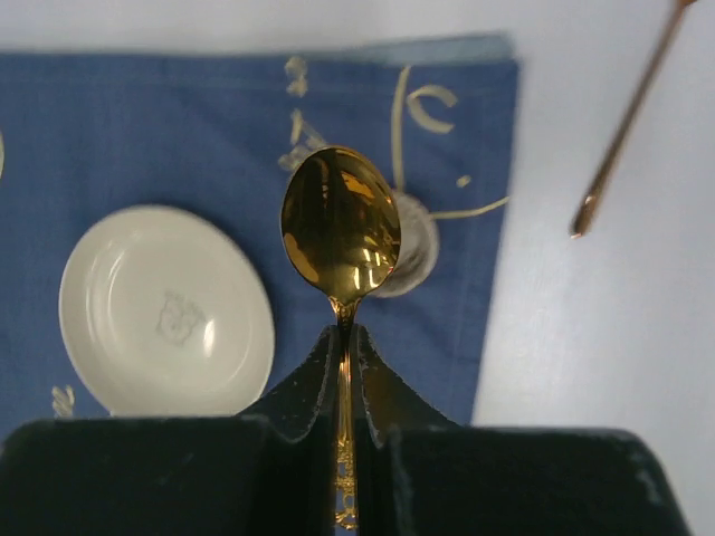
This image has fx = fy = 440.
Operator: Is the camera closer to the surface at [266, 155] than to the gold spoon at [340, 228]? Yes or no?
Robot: no
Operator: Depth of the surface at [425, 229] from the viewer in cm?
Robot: 29.2 cm
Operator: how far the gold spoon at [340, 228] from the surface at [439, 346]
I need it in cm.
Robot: 23.0 cm
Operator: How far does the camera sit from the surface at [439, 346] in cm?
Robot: 33.7 cm
